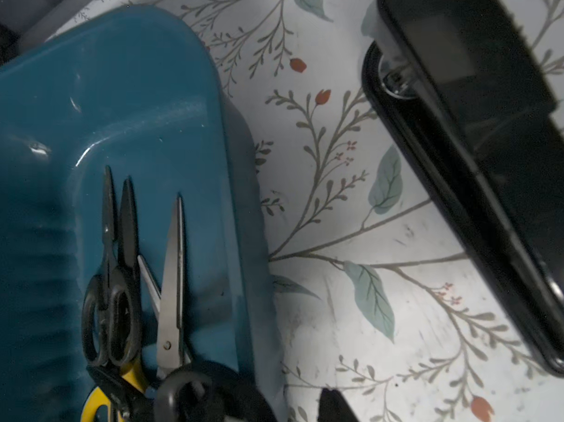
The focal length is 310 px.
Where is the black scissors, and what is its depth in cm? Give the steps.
Position in the image: (111, 304)
Edge pixels: (111, 173), (111, 363)
Span in pixels = 363 - 173 = 190 px
Physical span ≈ 11.1 cm
Depth = focal length · physical span / span in pixels = 310 · 11.1 / 190 = 18.1 cm
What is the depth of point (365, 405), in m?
0.150
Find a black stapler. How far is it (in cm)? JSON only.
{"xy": [459, 94], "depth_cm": 9.4}
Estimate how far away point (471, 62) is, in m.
0.091
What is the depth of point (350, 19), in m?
0.160
